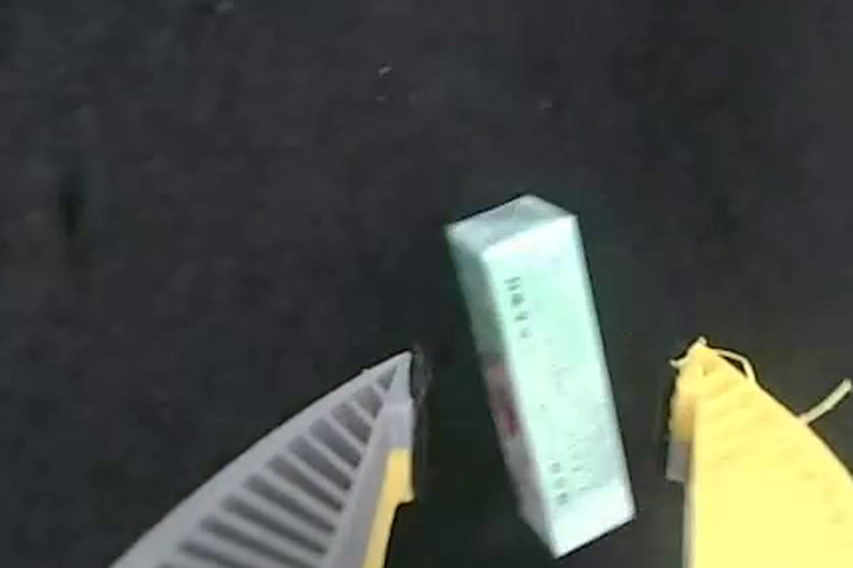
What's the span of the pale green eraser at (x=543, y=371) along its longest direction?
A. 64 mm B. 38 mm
A.
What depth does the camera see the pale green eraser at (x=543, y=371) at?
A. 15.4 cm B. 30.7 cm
A.
